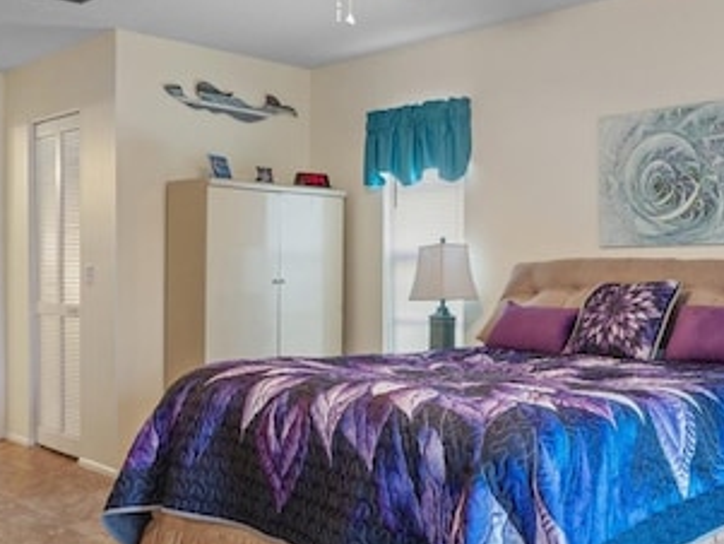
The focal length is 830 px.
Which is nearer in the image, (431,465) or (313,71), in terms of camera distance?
(431,465)

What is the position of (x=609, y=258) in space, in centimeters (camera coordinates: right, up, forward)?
(122, 7, 396)

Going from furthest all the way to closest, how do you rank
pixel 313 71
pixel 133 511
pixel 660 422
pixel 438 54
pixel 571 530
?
pixel 313 71
pixel 438 54
pixel 133 511
pixel 660 422
pixel 571 530

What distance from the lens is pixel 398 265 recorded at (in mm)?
5339

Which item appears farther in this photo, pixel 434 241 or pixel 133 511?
pixel 434 241

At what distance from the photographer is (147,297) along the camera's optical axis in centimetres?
523

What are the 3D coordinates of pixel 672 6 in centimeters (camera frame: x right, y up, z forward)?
(148, 127, 383)

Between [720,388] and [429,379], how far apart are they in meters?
0.91

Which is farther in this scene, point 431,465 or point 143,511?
point 143,511

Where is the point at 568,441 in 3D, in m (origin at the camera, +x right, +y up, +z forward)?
(0.47, -0.39, 1.85)

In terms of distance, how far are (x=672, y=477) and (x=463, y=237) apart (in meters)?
2.87

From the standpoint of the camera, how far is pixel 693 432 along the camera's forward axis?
2211 mm

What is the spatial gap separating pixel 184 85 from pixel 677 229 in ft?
10.3

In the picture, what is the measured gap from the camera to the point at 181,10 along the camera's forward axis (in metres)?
4.69

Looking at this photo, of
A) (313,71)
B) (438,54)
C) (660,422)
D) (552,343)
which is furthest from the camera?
(313,71)

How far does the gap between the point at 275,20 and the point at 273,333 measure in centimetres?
179

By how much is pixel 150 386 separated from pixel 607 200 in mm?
2915

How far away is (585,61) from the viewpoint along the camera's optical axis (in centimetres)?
420

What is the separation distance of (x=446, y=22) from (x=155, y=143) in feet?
6.14

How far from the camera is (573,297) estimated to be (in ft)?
12.8

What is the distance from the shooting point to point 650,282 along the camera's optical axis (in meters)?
3.53

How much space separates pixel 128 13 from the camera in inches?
189

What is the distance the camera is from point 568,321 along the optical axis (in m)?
3.63
